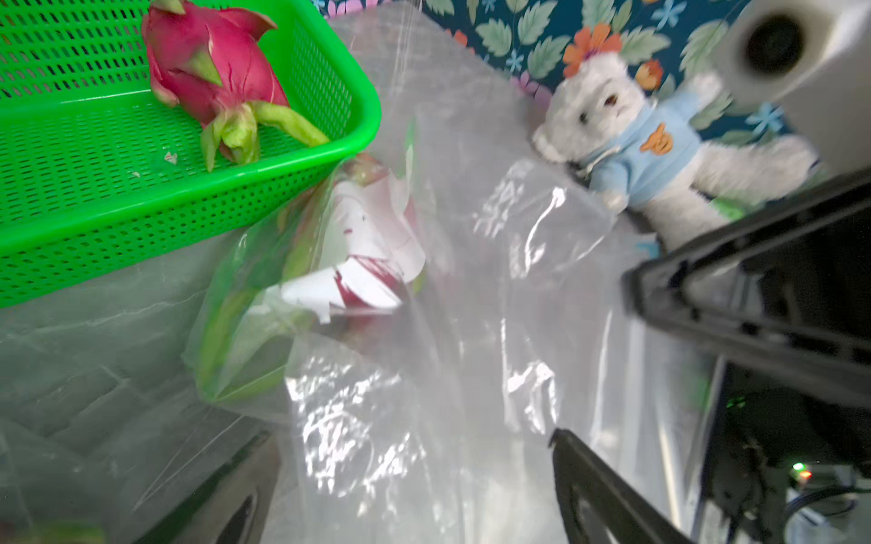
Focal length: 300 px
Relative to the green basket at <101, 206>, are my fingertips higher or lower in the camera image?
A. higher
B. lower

B. lower

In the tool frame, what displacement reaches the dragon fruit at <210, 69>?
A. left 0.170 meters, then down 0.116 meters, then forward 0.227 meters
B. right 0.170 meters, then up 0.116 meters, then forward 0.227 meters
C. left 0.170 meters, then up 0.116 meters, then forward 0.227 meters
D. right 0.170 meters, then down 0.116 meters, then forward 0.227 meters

C. left 0.170 meters, then up 0.116 meters, then forward 0.227 meters

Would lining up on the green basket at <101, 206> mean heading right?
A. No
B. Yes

A. No

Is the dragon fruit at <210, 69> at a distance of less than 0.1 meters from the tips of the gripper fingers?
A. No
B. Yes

A. No

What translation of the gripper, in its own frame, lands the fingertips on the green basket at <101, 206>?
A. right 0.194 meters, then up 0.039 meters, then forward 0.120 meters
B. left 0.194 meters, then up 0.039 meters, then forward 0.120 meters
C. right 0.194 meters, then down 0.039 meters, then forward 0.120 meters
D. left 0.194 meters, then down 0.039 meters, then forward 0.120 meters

B. left 0.194 meters, then up 0.039 meters, then forward 0.120 meters

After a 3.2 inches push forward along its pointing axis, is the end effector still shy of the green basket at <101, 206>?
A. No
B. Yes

B. Yes

